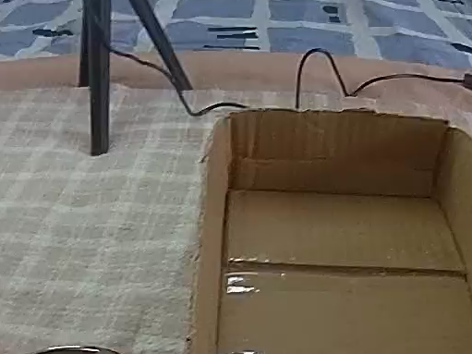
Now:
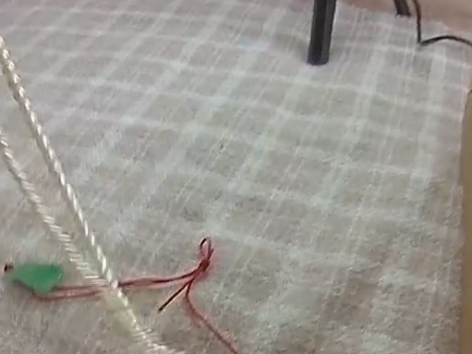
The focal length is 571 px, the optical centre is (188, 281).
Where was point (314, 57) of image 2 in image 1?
[95, 148]
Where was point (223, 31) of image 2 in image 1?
[16, 135]
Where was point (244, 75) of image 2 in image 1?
[29, 177]
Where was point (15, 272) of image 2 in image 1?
out of view
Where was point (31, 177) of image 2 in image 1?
out of view
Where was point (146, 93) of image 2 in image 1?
out of view
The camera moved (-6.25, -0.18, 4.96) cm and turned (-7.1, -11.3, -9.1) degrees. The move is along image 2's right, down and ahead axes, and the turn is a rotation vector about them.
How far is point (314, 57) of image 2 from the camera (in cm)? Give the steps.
Same point in image 1: (95, 148)
Lens distortion: too large to triangulate
Estimated depth ≈ 40.8 cm
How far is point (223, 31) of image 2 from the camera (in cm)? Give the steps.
Same point in image 1: (16, 135)
Lens distortion: too large to triangulate
Estimated depth ≈ 44.6 cm
